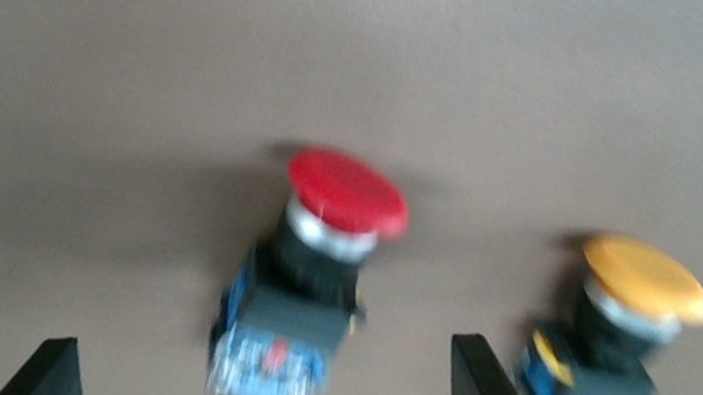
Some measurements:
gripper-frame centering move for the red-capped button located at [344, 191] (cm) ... 2 to the right and 4 up
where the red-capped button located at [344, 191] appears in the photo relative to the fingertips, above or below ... above
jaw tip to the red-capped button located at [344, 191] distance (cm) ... 5
